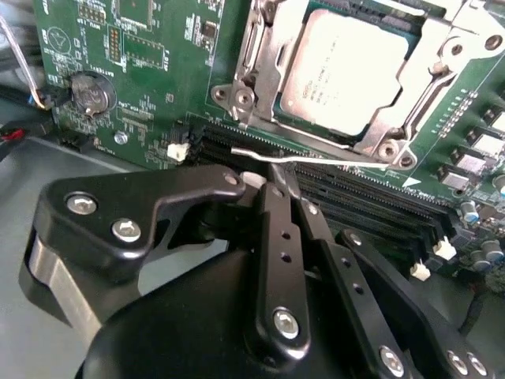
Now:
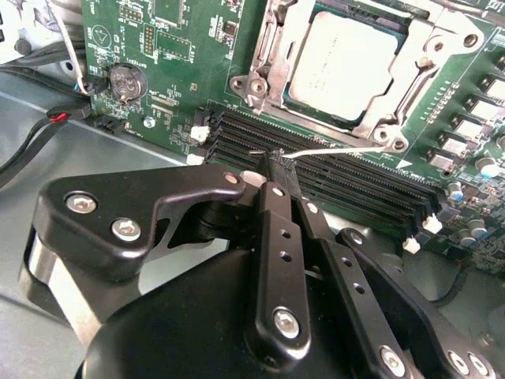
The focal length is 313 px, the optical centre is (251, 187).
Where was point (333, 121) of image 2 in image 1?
[331, 135]
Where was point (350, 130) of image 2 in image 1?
[351, 146]
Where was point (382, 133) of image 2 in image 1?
[387, 148]
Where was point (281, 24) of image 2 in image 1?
[269, 25]
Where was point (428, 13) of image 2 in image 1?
[444, 10]
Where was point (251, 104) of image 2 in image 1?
[236, 117]
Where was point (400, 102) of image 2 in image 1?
[409, 114]
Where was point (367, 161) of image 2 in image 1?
[369, 179]
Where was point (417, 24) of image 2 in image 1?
[431, 23]
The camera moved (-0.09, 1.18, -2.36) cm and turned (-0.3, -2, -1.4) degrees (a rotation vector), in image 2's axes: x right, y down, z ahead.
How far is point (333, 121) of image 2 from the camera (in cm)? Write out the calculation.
In image 1: (331, 135)
Lens distortion: small
Corrected for the turn = (331, 135) rotated by (0.3, 2, 1.4) degrees = (344, 135)
Disparity in y = 135 - 121 = 14 px
Pixels from centre = 135 - 187 = -52 px
Depth = (focal length · move down - pixels from centre · move ahead) / disparity = (313 · 1.18 - (-52) · (-2.36)) / 14 = (369.34 - 122.72) / 14 = 246.62 / 14 = 17.6 cm
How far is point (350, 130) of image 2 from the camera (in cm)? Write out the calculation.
In image 1: (351, 146)
Lens distortion: small
Corrected for the turn = (351, 146) rotated by (0.3, 2, 1.4) degrees = (364, 146)
Disparity in y = 146 - 130 = 16 px
Pixels from centre = 146 - 187 = -41 px
Depth = (focal length · move down - pixels from centre · move ahead) / disparity = (313 · 1.18 - (-41) · (-2.36)) / 16 = (369.34 - 96.76) / 16 = 272.58 / 16 = 17.0 cm
